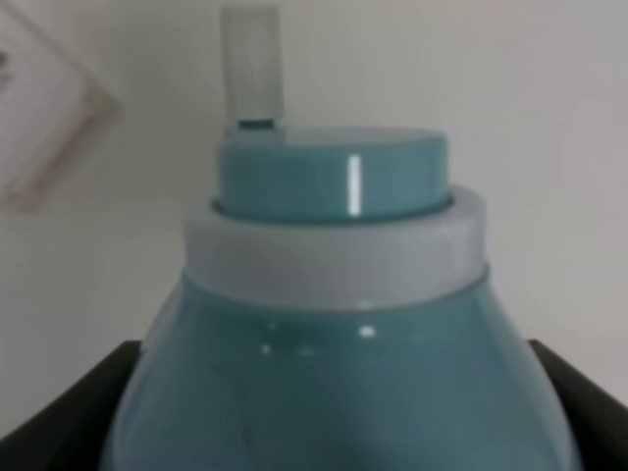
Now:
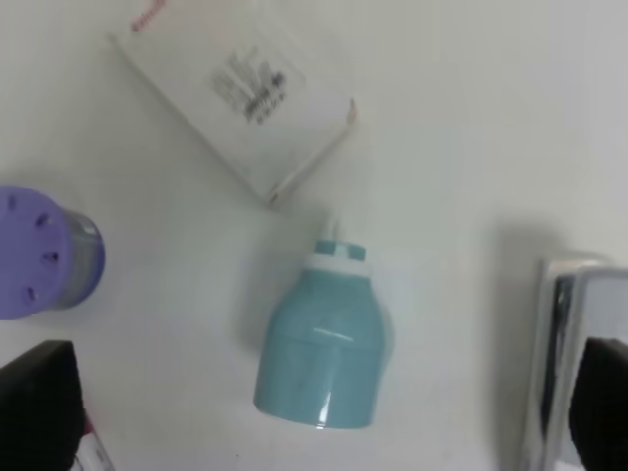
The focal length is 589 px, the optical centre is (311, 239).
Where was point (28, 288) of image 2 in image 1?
out of view
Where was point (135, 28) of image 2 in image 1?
out of view
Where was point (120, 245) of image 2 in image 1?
out of view
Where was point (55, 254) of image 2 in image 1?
out of view
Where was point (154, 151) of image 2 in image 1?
out of view
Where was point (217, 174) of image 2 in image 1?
out of view
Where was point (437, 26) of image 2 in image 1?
out of view
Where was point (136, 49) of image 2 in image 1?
out of view
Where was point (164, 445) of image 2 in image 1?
out of view
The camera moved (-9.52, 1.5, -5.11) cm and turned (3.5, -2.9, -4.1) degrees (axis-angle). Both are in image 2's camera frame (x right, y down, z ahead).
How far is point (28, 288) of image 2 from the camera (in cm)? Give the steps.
Same point in image 1: out of view, so can't triangulate
Depth ≈ 33.3 cm
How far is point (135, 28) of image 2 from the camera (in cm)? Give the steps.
Same point in image 1: out of view, so can't triangulate
Depth ≈ 35.7 cm
